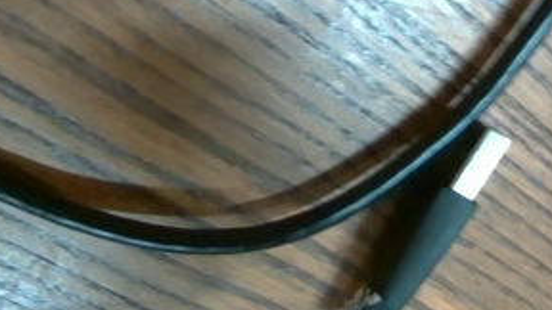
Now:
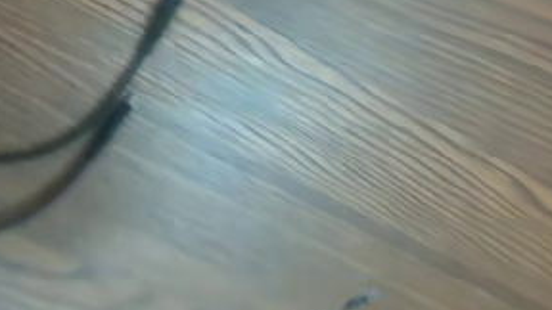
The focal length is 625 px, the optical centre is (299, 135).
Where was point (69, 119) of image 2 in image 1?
out of view
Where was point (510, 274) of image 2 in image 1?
out of view
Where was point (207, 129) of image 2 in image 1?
out of view
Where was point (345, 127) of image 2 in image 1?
out of view
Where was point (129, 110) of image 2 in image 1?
out of view
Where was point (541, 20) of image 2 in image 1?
out of view
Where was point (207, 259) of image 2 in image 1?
out of view
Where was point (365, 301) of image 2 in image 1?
out of view
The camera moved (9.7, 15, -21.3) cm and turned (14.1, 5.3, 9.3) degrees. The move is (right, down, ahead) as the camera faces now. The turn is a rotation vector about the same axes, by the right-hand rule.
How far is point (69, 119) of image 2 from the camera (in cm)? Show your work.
Same point in image 1: out of view, so can't triangulate
Depth by eye ≈ 32.6 cm
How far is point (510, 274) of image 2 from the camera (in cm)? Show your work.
Same point in image 1: out of view, so can't triangulate
Depth by eye ≈ 41.6 cm
